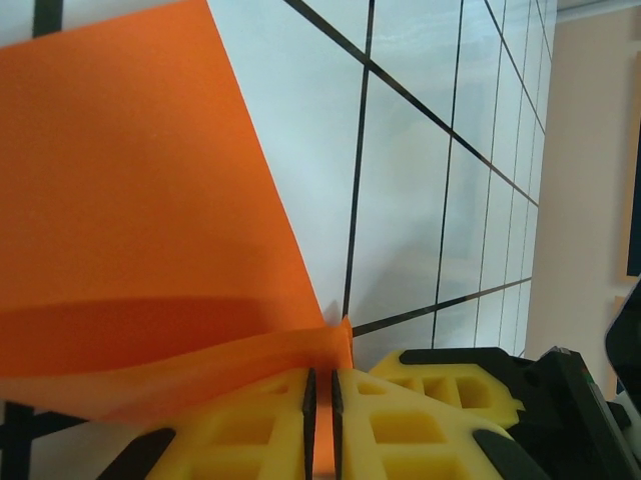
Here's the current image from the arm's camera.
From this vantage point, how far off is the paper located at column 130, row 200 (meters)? 0.074 m
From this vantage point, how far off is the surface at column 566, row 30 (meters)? 0.595 m
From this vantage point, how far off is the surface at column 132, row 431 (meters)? 0.079 m
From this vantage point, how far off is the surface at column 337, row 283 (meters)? 0.138 m
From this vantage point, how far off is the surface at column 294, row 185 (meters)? 0.116 m
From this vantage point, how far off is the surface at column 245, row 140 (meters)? 0.097 m
